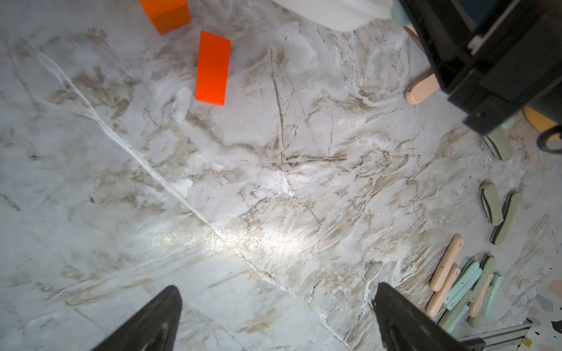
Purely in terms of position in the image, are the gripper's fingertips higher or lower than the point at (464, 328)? Higher.
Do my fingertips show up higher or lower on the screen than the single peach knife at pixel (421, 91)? Lower.
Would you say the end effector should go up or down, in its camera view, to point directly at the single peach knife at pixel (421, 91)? Up.
